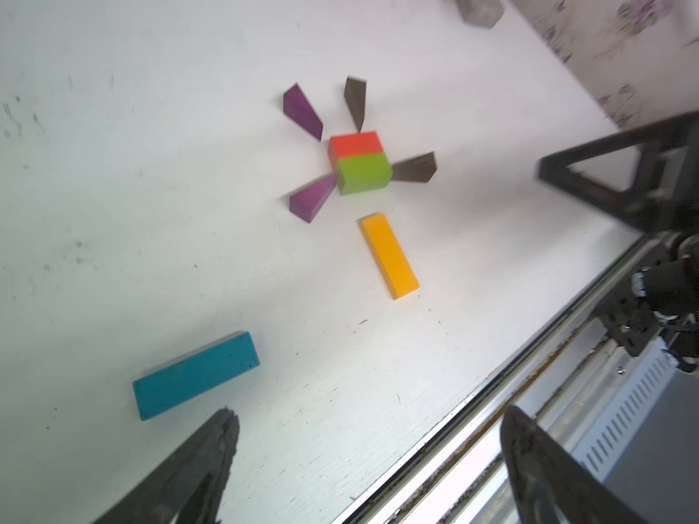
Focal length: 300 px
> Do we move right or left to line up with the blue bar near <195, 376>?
left
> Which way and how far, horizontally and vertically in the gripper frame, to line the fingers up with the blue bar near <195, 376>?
left by 5.6 in, down by 4.1 in
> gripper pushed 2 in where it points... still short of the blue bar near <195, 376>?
yes
